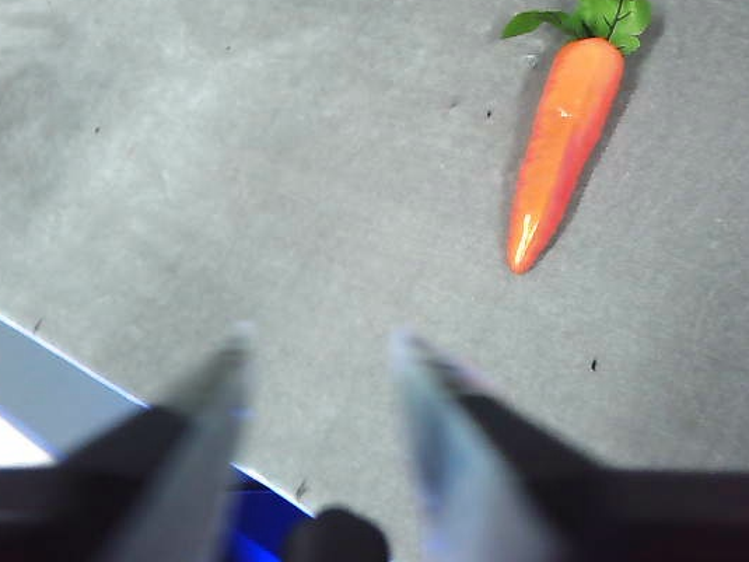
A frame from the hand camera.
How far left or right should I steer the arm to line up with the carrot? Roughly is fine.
right by 7in
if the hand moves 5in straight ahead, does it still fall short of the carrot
yes
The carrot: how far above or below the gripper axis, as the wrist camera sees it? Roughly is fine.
up by 2in
